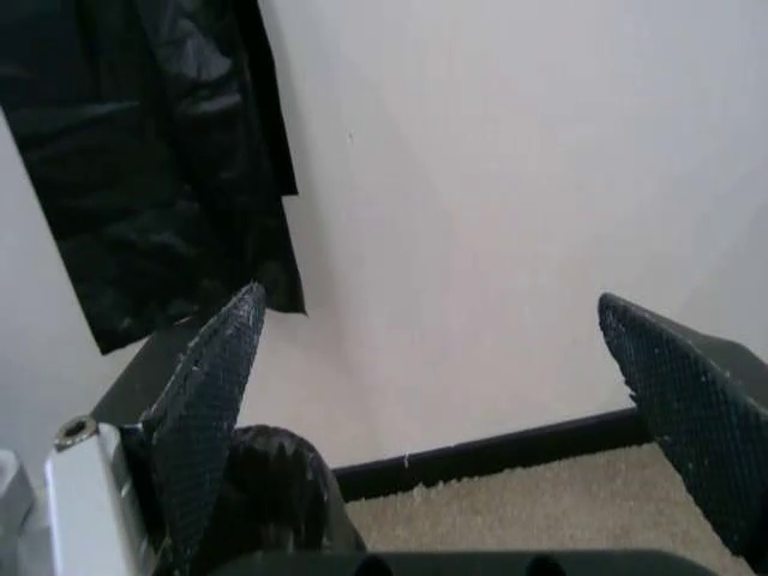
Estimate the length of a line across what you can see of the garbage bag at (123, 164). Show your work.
True span ≈ 28.0 cm
Opposite edges: (32, 181), (284, 135)
Span in pixels = √((284 − 32)² + (181 − 135)²) = 256 px
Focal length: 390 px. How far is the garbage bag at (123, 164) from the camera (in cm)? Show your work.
Depth = focal length × true span ÷ span in pixels = 390 × 28.0 ÷ 256 = 42.7 cm
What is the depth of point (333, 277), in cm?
54.9
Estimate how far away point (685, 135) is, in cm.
47.5
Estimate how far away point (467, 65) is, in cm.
46.3
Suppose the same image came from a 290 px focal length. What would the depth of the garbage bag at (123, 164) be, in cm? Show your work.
Depth = focal length × true span ÷ span in pixels = 290 × 28.0 ÷ 256 = 31.7 cm
